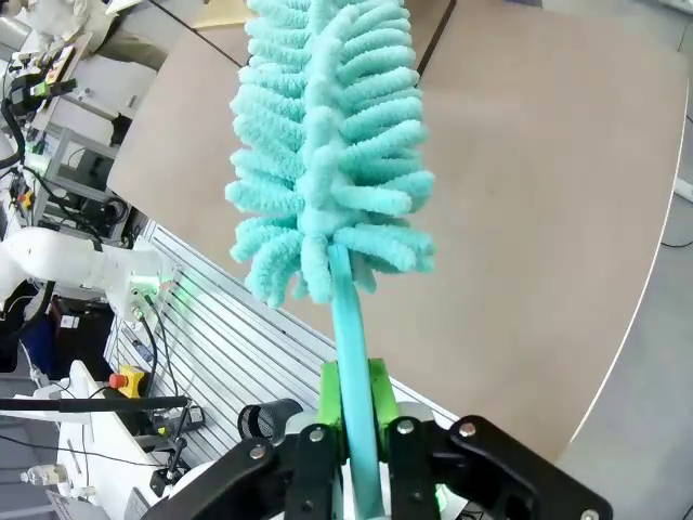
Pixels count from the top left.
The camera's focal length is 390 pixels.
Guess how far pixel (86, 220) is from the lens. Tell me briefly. Somewhere near 2209 mm.
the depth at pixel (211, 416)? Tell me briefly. Maybe 804 mm.
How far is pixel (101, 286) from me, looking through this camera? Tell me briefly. Looks like 837 mm.
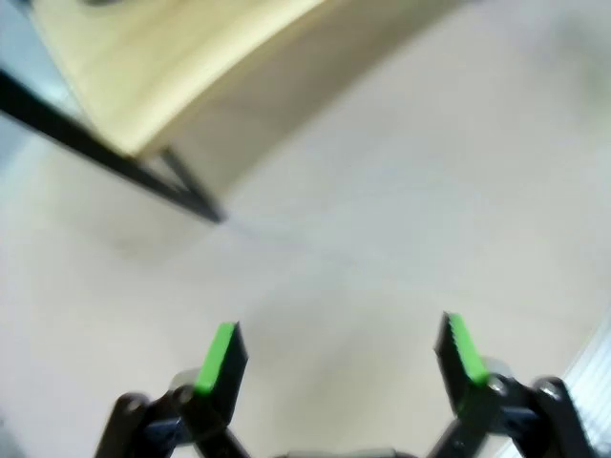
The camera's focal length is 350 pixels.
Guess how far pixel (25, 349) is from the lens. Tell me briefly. Somewhere near 284 mm.
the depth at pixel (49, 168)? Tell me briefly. Maybe 310 mm.
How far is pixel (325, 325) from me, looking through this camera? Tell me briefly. Looks like 287 mm.
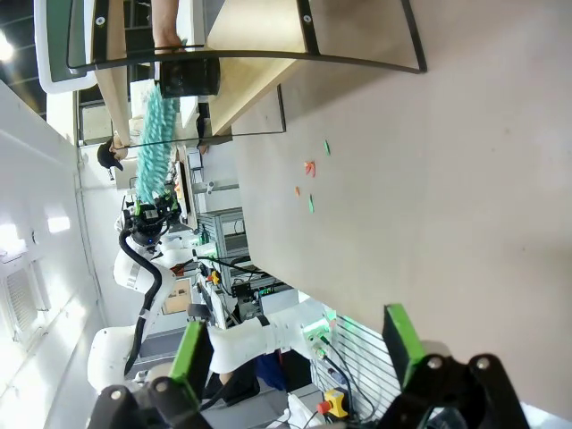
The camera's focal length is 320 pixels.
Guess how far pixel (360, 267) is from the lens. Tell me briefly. Somewhere near 527 mm.
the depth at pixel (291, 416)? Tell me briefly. Maybe 1065 mm.
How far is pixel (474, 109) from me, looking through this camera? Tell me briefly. Looks like 281 mm.
